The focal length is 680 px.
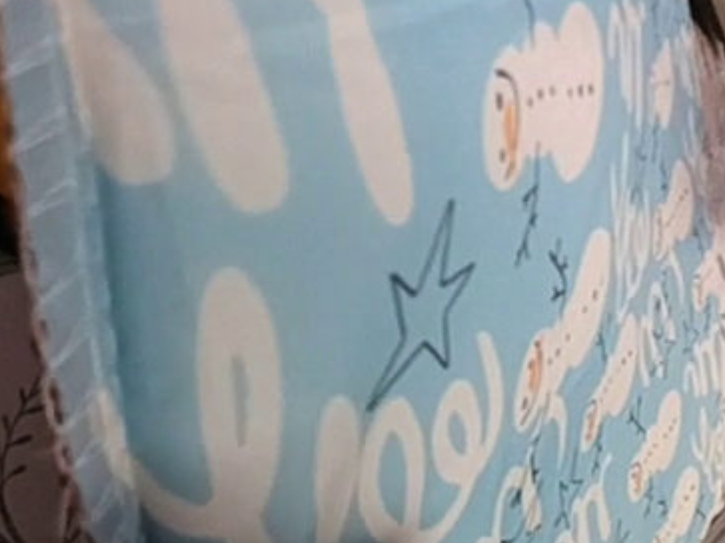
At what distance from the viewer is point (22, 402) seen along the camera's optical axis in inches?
4.06

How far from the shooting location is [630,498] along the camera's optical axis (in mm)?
240

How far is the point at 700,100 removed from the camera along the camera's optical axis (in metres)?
0.301

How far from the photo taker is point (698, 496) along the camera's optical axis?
0.323m

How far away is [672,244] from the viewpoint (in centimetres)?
26.1

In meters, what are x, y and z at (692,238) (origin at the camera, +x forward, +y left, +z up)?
(0.292, -0.154, 0.015)

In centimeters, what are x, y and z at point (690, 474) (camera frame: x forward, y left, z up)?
(30.8, -16.7, -10.2)

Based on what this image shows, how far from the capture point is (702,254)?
31.0cm

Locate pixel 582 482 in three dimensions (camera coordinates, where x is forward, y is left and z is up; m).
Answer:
(0.197, -0.068, -0.065)

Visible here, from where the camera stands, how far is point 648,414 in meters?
0.248

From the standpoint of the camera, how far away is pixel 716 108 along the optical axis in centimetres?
34.8

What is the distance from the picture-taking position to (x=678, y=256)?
0.881 ft
